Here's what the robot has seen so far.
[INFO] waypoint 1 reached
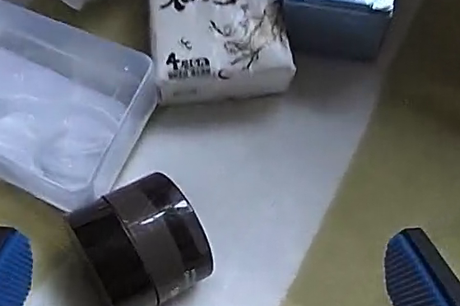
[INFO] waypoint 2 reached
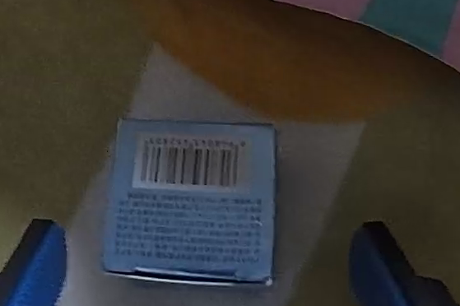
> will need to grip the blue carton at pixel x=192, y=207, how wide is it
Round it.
4 centimetres
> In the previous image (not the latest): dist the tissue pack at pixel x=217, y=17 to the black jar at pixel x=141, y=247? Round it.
8 centimetres
